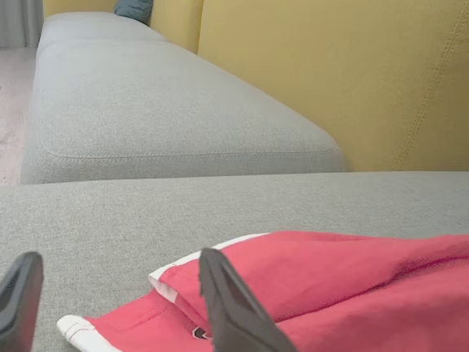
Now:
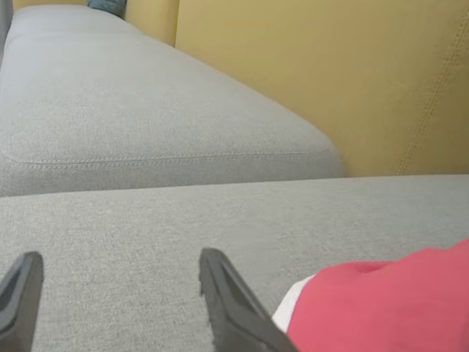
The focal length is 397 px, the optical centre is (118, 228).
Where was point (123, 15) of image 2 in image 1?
[148, 22]
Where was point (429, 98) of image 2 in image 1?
[422, 103]
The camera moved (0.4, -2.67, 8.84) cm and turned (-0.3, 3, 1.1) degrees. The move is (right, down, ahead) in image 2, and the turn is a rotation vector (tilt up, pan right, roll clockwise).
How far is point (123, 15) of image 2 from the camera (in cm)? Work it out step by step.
In image 1: (148, 22)
Lens distortion: small
With the camera's turn undone = (148, 22) rotated by (0.3, -3, -1.1) degrees = (123, 19)
Parallax in y = 19 - 15 = 4 px, too small to triangulate
Estimated depth ≈ 215.0 cm
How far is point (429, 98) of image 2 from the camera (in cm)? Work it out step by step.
In image 1: (422, 103)
Lens distortion: too large to triangulate
Estimated depth ≈ 53.9 cm
